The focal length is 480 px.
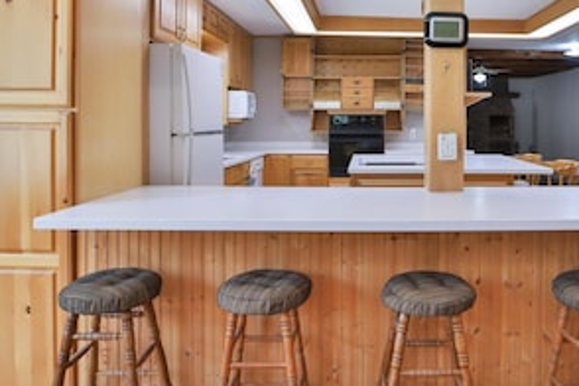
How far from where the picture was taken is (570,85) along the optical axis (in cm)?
985

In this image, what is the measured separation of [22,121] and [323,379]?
66.6 inches

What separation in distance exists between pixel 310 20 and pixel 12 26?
3.16 m

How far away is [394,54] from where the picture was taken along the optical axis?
19.4 feet

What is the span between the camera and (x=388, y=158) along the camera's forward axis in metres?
4.53

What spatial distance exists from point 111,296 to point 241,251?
1.72ft

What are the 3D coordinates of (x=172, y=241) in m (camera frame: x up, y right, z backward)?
(-0.18, -0.48, -2.31)

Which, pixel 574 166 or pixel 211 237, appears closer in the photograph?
pixel 211 237

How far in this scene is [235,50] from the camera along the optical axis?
211 inches

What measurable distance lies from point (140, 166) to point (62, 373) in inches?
42.3

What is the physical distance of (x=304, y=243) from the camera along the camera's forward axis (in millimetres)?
2205

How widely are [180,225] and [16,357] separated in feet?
3.59

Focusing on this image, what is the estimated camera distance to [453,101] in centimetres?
233

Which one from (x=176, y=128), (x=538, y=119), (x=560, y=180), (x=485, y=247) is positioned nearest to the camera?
(x=485, y=247)

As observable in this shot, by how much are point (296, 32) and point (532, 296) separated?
14.4 feet

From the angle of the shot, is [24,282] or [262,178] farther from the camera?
[262,178]

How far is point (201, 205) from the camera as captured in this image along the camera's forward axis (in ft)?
6.97

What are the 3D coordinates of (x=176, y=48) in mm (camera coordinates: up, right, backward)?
(812, -594, -2704)

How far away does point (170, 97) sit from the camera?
276 cm

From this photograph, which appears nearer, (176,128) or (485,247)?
(485,247)

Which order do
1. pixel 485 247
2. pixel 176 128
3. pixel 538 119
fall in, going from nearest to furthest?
pixel 485 247 < pixel 176 128 < pixel 538 119

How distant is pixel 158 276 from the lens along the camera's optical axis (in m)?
2.18

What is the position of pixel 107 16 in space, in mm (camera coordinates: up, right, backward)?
(848, -831, -2357)
